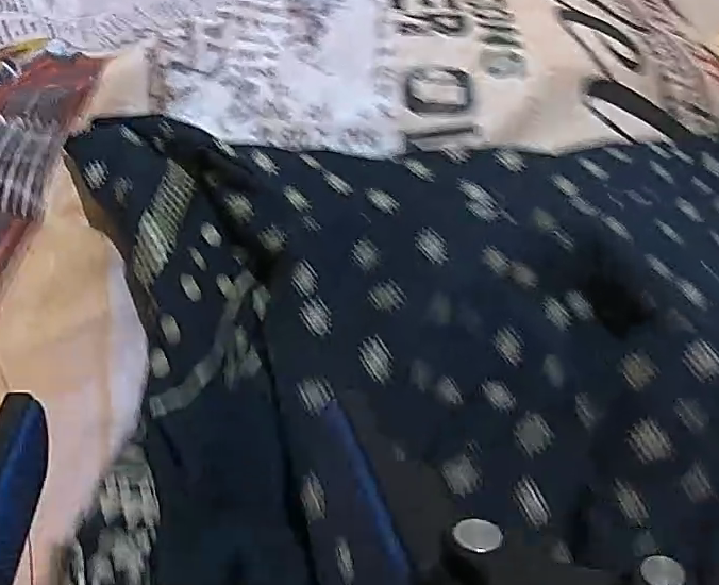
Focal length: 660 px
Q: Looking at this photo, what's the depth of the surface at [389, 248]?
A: 0.281 m from the camera.
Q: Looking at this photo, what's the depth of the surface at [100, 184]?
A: 0.272 m from the camera.
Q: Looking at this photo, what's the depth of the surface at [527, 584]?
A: 0.075 m from the camera.
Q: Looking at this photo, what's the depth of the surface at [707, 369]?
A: 0.232 m from the camera.
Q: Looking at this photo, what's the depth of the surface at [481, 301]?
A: 0.270 m from the camera.
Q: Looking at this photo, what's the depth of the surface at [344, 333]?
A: 0.261 m from the camera.
